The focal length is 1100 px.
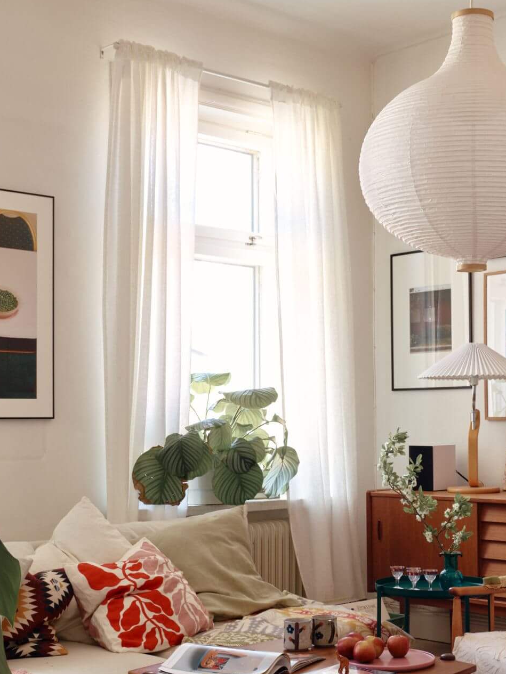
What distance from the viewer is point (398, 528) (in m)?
5.50

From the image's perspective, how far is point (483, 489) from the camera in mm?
5445

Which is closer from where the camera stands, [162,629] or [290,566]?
[162,629]

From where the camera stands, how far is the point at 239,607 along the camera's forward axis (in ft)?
14.7

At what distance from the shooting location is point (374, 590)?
5578 mm

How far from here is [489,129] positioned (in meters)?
2.89

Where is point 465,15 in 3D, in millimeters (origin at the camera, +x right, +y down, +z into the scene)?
(587, -885, 3061)

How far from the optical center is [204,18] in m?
5.64

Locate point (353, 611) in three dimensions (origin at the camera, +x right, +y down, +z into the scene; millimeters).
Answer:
(433, 1188, 4666)

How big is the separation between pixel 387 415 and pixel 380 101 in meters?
1.82

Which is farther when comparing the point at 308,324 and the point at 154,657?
the point at 308,324

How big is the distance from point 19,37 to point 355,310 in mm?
2370

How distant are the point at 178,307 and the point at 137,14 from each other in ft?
4.66

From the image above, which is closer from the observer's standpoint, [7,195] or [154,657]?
[154,657]

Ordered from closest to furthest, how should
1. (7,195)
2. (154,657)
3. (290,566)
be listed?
1. (154,657)
2. (7,195)
3. (290,566)

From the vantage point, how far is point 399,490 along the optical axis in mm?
4840

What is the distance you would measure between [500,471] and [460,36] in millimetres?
3099

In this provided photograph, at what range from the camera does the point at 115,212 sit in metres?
5.06

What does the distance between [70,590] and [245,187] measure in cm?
266

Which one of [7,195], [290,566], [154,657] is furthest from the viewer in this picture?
[290,566]

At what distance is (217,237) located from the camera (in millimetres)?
5714

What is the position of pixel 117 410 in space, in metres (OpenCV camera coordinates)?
(-0.61, 0.34, 4.99)

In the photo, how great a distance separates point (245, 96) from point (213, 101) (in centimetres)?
22
